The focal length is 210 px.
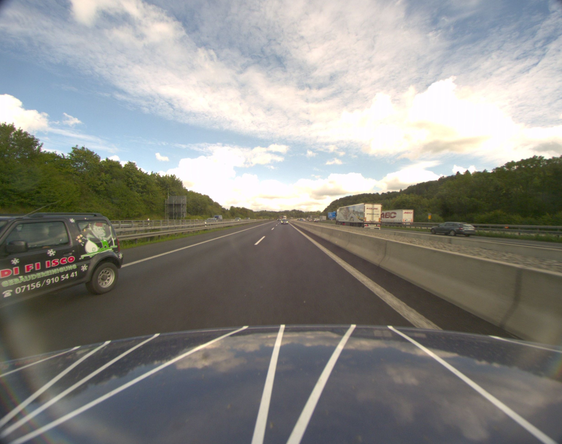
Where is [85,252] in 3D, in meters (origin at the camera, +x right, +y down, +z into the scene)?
(-3.89, 0.60, 4.22)

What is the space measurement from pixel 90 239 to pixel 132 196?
46.0 m

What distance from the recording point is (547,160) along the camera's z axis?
54.2 m

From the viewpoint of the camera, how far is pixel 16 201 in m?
26.2

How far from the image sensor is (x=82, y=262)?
4.11 m

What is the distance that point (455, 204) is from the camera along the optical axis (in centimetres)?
6403

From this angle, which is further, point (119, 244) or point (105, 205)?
point (105, 205)

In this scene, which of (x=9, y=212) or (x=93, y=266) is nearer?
(x=93, y=266)

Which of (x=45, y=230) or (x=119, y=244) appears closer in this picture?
(x=45, y=230)

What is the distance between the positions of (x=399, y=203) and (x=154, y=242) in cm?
6888

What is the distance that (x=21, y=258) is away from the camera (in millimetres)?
3215

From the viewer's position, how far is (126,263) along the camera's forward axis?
17.3ft

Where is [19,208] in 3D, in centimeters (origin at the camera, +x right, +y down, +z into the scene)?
(-3163, -167, 2569)

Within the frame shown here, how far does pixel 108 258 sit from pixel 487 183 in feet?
282

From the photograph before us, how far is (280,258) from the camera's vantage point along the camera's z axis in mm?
8897

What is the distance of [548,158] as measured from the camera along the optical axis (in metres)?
53.9

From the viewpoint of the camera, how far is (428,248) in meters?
6.75

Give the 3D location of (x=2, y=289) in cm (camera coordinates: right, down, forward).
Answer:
(-385, 93, 294)

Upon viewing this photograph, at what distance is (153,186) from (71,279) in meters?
56.2

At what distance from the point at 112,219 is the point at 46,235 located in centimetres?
4169

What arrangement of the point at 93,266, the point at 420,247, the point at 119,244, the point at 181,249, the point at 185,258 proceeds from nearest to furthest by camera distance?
the point at 93,266 → the point at 119,244 → the point at 420,247 → the point at 185,258 → the point at 181,249

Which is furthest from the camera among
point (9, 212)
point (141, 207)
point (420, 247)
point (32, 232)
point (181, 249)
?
point (141, 207)

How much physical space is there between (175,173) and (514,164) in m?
98.0
